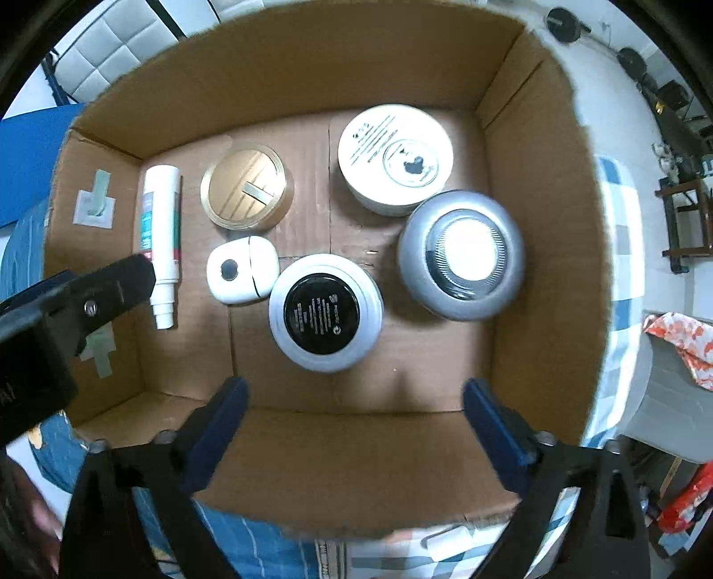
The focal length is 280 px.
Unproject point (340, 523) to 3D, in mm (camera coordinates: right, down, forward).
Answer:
(-6, 93, 88)

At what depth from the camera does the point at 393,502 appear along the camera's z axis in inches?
3.95

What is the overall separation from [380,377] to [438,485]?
9.2cm

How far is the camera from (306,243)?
18.7cm

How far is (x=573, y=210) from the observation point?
0.080 metres

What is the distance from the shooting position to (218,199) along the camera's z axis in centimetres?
16.2

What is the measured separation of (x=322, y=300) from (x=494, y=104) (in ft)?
0.544

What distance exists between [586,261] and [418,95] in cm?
16.8

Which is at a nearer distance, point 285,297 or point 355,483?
point 355,483

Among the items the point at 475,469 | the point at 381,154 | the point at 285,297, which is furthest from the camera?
the point at 285,297

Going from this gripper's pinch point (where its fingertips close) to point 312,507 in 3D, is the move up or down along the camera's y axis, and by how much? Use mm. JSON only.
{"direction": "down", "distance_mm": 56}

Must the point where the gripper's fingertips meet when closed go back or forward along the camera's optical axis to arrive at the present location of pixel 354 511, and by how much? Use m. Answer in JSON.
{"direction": "back", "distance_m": 0.034}

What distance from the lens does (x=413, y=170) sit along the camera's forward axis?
13.5 centimetres

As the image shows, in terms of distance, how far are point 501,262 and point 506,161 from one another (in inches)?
2.53

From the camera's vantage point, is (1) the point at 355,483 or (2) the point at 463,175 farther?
(2) the point at 463,175

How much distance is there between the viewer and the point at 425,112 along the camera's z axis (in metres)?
0.168

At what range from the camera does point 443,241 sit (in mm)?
125

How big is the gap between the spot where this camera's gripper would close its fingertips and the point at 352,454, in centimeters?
5.3

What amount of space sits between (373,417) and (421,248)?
12.7cm

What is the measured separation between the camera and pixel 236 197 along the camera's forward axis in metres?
0.162

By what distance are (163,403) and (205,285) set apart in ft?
0.384

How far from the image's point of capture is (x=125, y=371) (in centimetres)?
19.5

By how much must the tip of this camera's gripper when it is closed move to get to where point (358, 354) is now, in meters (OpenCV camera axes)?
(0.002, -0.005, 0.034)

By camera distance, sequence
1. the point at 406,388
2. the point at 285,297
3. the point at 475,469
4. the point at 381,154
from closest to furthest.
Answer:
the point at 475,469 < the point at 381,154 < the point at 285,297 < the point at 406,388

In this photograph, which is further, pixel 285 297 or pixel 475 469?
pixel 285 297

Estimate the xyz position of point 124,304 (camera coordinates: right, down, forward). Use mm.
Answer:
(-88, 1, 78)

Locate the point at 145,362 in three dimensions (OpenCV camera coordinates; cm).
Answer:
(-20.7, 5.9, 21.0)
